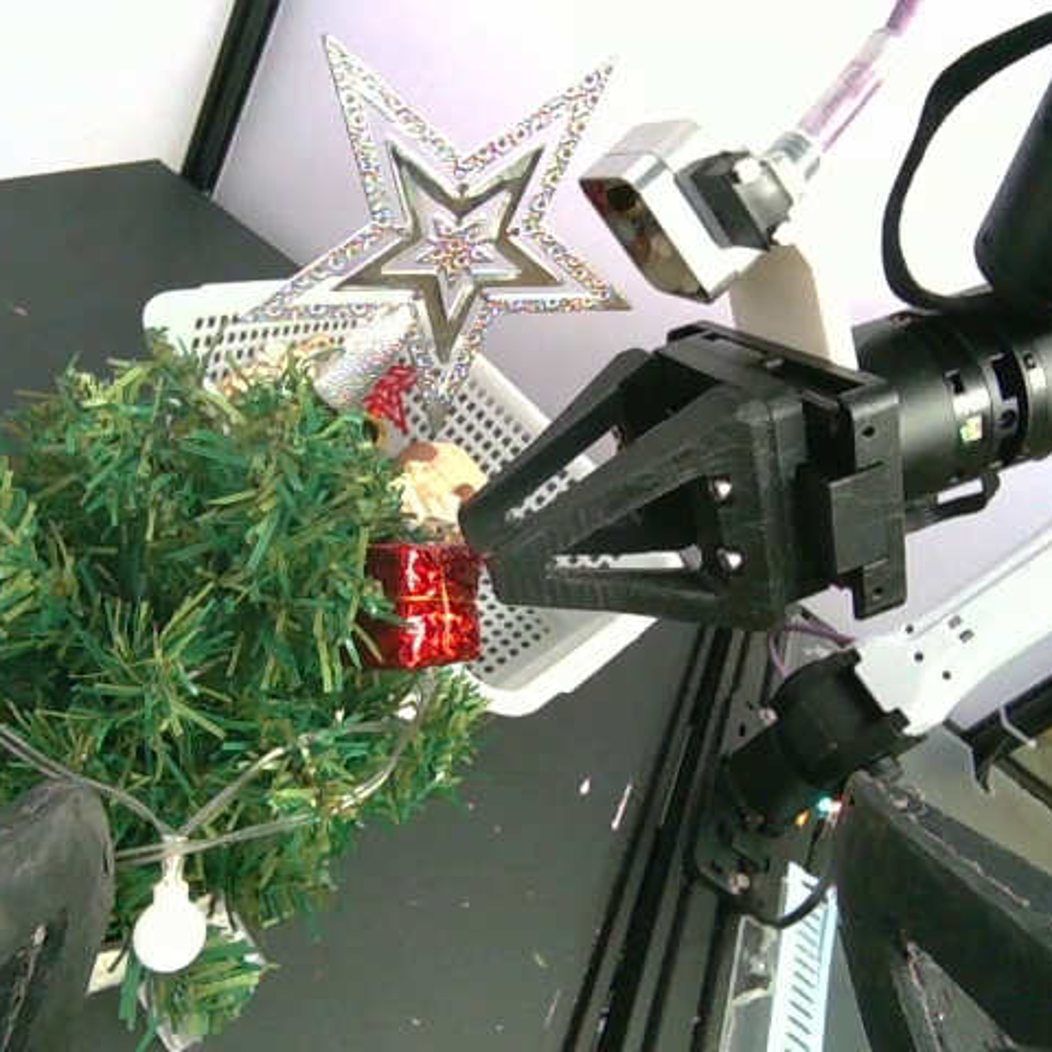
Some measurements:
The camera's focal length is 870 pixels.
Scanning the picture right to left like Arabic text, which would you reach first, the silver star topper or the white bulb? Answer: the silver star topper
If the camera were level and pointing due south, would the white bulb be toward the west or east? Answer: east
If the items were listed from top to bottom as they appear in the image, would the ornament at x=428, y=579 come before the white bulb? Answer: yes
